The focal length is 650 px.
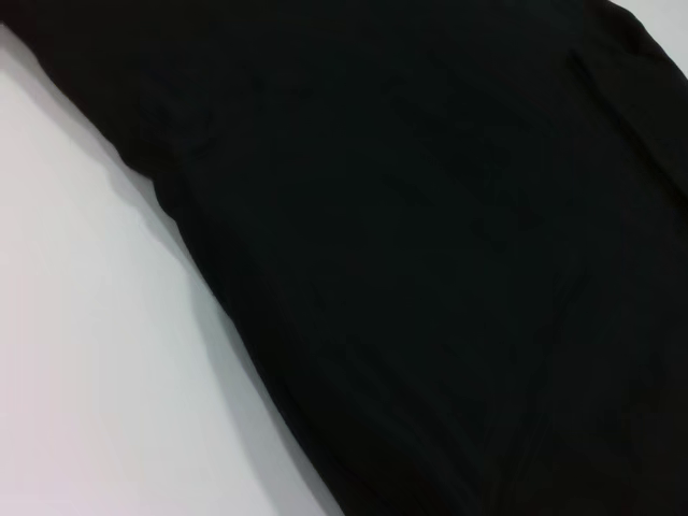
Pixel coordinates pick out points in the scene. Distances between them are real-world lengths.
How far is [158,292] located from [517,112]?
0.270 meters

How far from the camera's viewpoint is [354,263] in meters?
0.276

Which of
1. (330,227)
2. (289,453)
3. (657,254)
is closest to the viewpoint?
(289,453)

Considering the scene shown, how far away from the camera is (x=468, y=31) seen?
45.1 centimetres

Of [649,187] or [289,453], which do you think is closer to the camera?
[289,453]

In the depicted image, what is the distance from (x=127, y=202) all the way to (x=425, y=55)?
234 millimetres

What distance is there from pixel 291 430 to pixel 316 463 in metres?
0.014

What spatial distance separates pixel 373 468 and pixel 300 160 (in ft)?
0.492

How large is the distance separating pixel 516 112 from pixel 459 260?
153 mm

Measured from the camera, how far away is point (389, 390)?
239mm

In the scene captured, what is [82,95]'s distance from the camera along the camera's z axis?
287mm

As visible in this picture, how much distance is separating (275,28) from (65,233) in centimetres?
19.5

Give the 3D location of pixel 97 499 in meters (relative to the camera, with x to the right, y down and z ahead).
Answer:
(-0.067, 0.066, 0.185)

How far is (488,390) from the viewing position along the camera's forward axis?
0.254m

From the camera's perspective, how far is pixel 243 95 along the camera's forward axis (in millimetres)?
326

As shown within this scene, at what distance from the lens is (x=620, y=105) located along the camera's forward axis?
17.60 inches

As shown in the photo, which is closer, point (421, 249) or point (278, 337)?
point (278, 337)

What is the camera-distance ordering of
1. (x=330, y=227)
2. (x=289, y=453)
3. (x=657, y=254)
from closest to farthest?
(x=289, y=453) → (x=330, y=227) → (x=657, y=254)

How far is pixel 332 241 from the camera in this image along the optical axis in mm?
280

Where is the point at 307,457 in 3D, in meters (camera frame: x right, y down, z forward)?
(-0.009, 0.064, 0.214)

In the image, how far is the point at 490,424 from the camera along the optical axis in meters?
0.245

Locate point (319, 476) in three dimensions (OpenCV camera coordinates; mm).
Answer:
(-5, 69, 212)

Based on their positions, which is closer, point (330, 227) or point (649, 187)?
point (330, 227)
